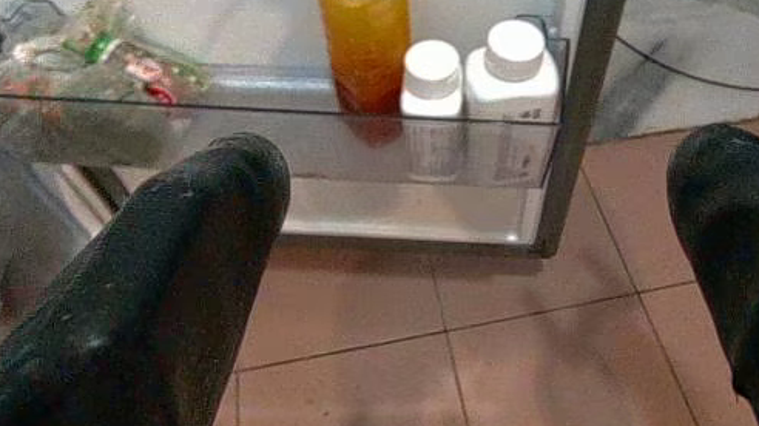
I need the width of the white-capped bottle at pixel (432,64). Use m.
0.047 meters.

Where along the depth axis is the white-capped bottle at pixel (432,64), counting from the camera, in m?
0.447 meters.

